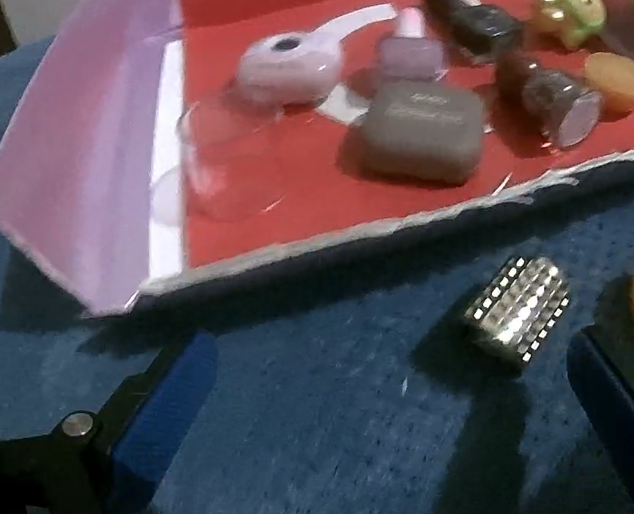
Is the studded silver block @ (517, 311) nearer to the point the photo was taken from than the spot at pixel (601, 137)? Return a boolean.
True
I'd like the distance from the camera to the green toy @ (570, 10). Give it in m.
About 0.20 metres
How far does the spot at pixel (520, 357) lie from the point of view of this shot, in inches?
About 4 inches
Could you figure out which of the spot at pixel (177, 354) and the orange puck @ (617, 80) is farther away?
The orange puck @ (617, 80)
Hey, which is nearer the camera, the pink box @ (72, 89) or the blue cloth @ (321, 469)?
The blue cloth
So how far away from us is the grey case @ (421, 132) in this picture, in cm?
About 16 centimetres
